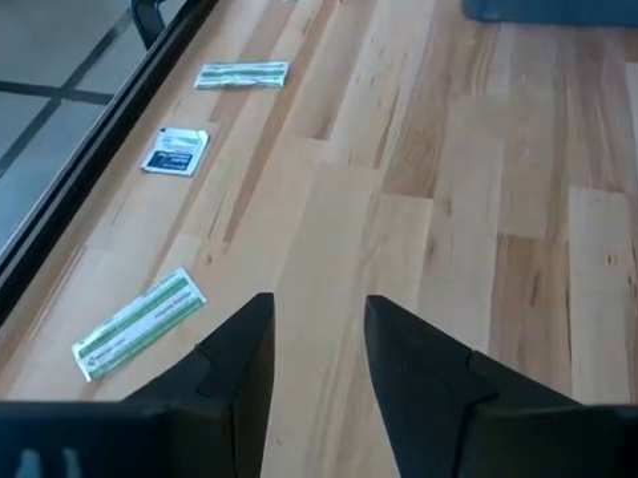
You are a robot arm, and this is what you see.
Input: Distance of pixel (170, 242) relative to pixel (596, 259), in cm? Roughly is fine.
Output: 29 cm.
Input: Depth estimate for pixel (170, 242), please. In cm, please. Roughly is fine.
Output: 32 cm.
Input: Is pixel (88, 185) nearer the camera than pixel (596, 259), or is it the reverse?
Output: Pixel (596, 259).
